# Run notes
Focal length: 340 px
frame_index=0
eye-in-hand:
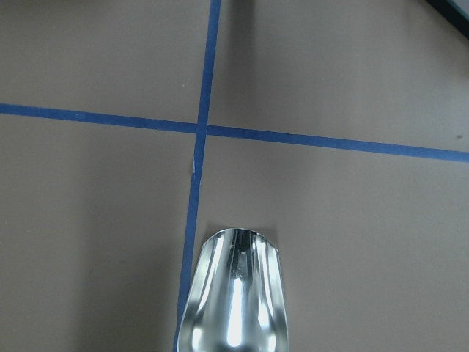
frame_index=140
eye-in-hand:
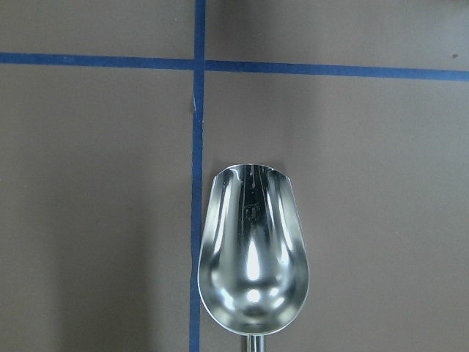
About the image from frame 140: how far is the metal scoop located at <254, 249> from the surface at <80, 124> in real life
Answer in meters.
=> They're about 0.20 metres apart.
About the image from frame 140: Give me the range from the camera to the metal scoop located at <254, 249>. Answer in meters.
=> Estimated at 0.31 metres.
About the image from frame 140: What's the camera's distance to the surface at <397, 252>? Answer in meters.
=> About 0.35 metres from the camera.
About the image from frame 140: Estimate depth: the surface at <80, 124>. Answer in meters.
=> Maybe 0.32 metres.
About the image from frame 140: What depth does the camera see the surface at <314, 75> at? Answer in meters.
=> The depth is 0.34 metres.
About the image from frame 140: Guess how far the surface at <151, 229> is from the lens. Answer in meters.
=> Its depth is about 0.33 metres.
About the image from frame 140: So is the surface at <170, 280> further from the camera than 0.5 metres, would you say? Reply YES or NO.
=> NO
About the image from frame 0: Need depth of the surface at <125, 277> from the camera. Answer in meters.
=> I'd estimate 0.34 metres.
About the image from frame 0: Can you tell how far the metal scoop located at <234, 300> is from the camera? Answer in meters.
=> Approximately 0.32 metres.
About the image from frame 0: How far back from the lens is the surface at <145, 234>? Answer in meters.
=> Depth: 0.34 metres.
